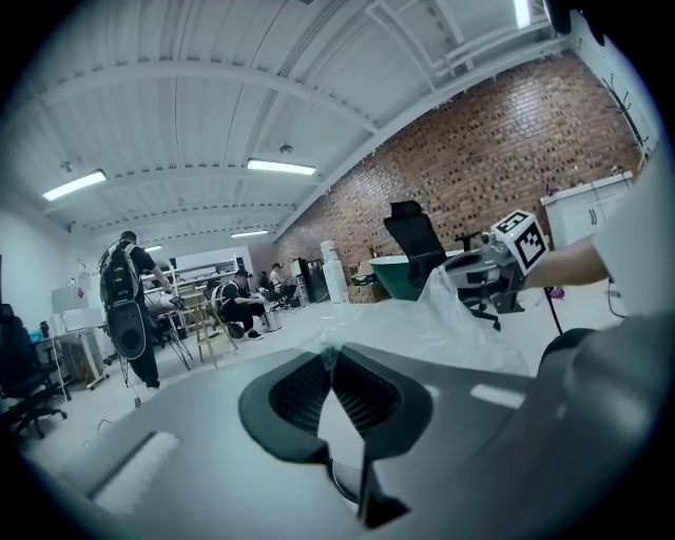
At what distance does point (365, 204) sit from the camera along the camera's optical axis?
2.683 metres

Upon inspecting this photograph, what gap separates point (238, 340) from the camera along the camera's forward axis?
7.019 feet

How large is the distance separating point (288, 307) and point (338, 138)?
393.2 centimetres

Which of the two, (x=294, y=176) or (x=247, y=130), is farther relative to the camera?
(x=294, y=176)

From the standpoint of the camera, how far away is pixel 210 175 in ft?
6.693

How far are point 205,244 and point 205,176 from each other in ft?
9.751

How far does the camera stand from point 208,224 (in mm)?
3804

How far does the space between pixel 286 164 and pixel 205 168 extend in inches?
55.60

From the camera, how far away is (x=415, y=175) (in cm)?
193.0

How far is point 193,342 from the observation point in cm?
234.1

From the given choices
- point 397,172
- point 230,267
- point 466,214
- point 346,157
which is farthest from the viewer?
point 230,267

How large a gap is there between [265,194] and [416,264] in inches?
148.07

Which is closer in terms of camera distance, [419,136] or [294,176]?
[419,136]

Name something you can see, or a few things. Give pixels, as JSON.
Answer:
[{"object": "film", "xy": [444, 327]}]

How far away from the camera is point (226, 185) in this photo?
2.685 meters

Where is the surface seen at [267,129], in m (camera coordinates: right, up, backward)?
(-0.941, 2.036, -1.800)

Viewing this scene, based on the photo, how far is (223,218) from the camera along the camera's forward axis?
385.8 cm

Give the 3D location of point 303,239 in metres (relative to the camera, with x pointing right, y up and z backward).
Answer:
(-0.812, 0.801, -4.441)
